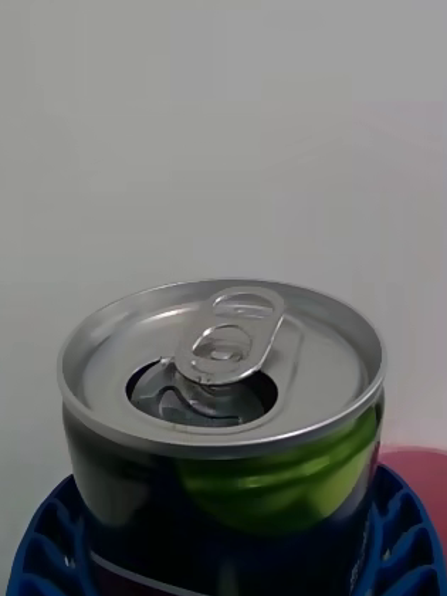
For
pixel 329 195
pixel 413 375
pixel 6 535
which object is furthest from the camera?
pixel 413 375

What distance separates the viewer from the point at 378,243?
32.4 cm

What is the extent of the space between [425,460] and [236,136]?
282mm

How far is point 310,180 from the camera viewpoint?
11.11 inches

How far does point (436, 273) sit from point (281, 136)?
0.16m

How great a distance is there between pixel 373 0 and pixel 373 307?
0.556 feet

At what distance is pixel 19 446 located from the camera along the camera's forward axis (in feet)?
0.81

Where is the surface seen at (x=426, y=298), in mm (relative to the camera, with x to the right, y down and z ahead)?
(134, 0, 366)

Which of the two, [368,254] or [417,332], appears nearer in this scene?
[368,254]

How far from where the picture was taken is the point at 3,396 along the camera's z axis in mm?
238

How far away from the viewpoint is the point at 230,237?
10.58 inches

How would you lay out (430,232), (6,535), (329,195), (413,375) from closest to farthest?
(6,535) → (329,195) → (430,232) → (413,375)

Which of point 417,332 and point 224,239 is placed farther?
point 417,332

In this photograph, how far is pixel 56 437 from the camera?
0.837ft

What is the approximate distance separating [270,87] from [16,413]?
185mm

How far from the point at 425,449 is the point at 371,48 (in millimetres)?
283

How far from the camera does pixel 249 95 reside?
25.3 centimetres

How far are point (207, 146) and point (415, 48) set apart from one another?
0.13 metres

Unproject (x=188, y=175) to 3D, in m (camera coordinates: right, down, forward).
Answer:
(-0.016, -0.056, 0.252)

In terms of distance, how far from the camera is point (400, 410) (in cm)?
39.3

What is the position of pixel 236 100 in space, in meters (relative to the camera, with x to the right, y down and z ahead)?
(0.006, -0.090, 0.252)

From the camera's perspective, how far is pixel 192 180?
25.3 cm

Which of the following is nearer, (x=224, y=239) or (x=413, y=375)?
(x=224, y=239)
